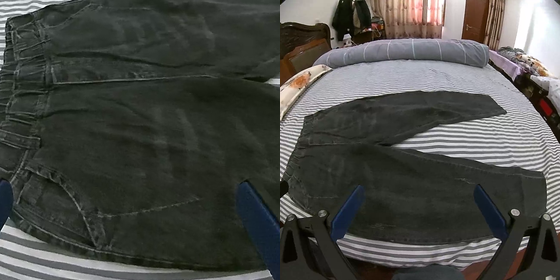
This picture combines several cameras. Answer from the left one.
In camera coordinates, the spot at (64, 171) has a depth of 275 millimeters.
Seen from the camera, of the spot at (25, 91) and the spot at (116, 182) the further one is the spot at (25, 91).
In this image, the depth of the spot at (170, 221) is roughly 256 millimeters.
